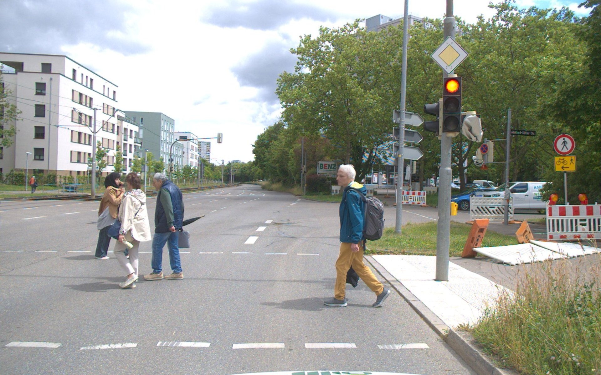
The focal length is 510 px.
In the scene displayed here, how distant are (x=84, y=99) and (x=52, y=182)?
1849 centimetres

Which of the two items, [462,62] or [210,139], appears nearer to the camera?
[462,62]

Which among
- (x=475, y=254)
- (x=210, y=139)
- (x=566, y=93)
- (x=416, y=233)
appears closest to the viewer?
(x=475, y=254)

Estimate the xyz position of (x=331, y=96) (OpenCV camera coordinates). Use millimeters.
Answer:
(2238, -7159, 43022)

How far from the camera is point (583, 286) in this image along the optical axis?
436cm

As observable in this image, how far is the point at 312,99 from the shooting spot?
41.9m

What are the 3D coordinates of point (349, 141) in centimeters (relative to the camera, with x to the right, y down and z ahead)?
(392, -365, 4494)

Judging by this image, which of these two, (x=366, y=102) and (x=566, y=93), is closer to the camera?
(x=566, y=93)

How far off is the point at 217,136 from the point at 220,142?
758 mm

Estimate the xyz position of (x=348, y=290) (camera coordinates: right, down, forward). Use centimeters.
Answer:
(55, 129, 642)

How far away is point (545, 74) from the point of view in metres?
18.9

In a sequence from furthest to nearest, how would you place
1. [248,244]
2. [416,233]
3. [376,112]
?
1. [376,112]
2. [416,233]
3. [248,244]

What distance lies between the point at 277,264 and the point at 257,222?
30.4ft

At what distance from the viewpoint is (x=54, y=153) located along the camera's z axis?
70.1 meters

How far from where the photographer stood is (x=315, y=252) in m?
11.2

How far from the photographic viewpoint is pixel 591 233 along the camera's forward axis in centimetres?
1405

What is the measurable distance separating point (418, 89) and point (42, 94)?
179 feet

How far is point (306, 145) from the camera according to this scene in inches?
2315

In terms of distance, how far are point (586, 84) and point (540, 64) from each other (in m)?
4.32

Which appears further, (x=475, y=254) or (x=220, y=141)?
(x=220, y=141)

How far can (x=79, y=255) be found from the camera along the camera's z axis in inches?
403

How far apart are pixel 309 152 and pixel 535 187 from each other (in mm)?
32203

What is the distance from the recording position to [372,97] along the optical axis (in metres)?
39.9
